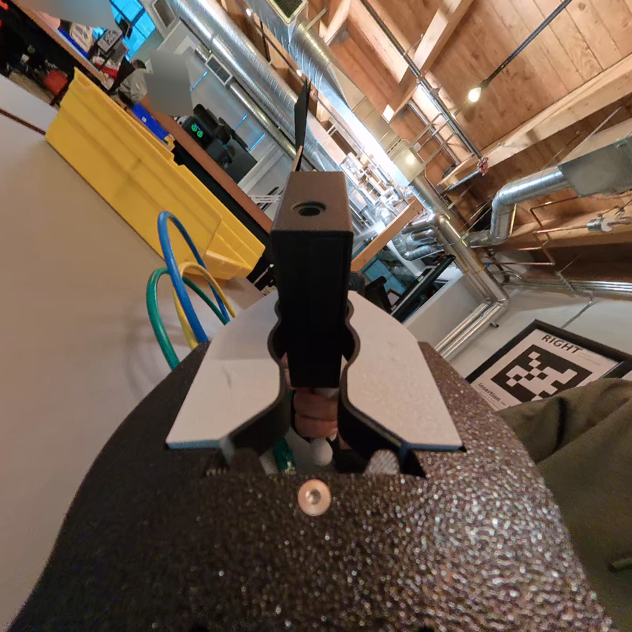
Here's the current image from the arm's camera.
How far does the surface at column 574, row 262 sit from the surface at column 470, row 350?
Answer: about 4.9 ft
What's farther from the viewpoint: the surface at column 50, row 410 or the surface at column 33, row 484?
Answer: the surface at column 50, row 410
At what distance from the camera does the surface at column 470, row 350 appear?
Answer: about 12.0 ft
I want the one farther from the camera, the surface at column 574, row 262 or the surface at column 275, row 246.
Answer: the surface at column 574, row 262
